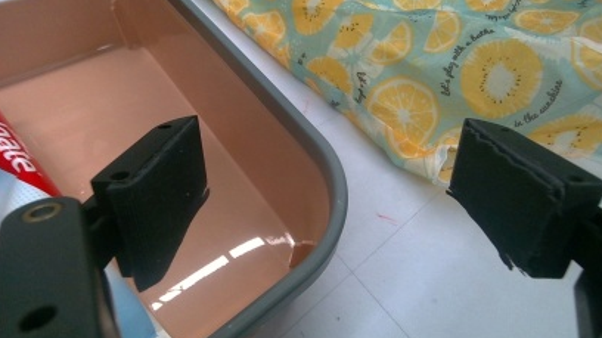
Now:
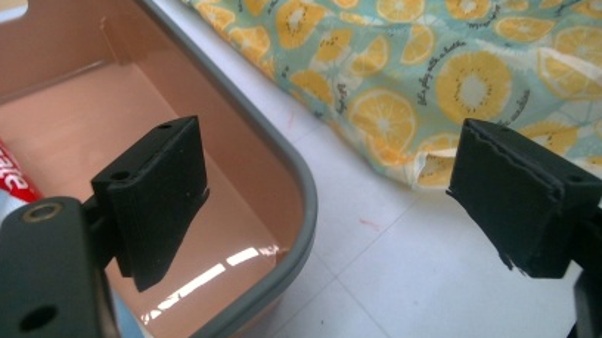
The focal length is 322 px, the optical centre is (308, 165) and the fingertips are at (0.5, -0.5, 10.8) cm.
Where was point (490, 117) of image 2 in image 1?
[517, 109]
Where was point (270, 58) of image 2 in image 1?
[286, 44]
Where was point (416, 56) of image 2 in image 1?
[441, 44]
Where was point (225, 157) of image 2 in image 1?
[238, 145]
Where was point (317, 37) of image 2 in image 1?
[337, 22]
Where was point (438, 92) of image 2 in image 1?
[463, 82]
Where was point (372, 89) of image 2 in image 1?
[393, 78]
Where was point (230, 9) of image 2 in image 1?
out of view
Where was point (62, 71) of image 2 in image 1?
[69, 54]
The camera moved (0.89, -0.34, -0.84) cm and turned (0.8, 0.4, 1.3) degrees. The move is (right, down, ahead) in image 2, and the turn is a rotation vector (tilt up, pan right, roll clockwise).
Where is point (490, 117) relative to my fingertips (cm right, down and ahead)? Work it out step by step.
Match in image 1: (517, 109)
Lens distortion: small
Corrected for the turn = (517, 109) rotated by (-0.8, -0.4, -1.3) degrees = (512, 109)
Disparity in x = 512 − 490 = 22 px
Pixels from centre = 512 − 308 = 204 px
Depth = (focal length × move right − pixels from centre × move ahead) / disparity = (322 × 0.89 − 204 × (-0.84)) / 22 = (286.58 − (-171.36)) / 22 = 457.94 / 22 = 20.8 cm
Right of the camera ≈ 11.9 cm
Down from the camera ≈ -3.2 cm
From the fingertips = (right, down, depth) − fingertips = (11.9, -3.2, 20.8) − (0.5, -0.5, 10.8) = (11.4, -2.7, 10.0) cm
If I closed now, would that point be between the fingertips? no
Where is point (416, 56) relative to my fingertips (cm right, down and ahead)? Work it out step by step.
Match in image 1: (441, 44)
Lens distortion: small
Corrected for the turn = (441, 44) rotated by (-0.8, -0.4, -1.3) degrees = (435, 47)
Disparity in x = 435 − 416 = 19 px
Pixels from centre = 435 − 308 = 127 px
Depth = (focal length × move right − pixels from centre × move ahead) / disparity = (322 × 0.89 − 127 × (-0.84)) / 19 = (286.58 − (-106.68)) / 19 = 393.26 / 19 = 20.7 cm
Right of the camera = (x − centre x) × depth / focal length = (416 − 308) × 20.7 / 322 = 6.9 cm
Down from the camera = (y − centre y) × depth / focal length = (56 − 165) × 20.7 / 322 = -7.0 cm
From the fingertips = (right, down, depth) − fingertips = (6.9, -7.0, 20.7) − (0.5, -0.5, 10.8) = (6.4, -6.5, 9.9) cm
If I closed now, would that point be between the fingertips? no
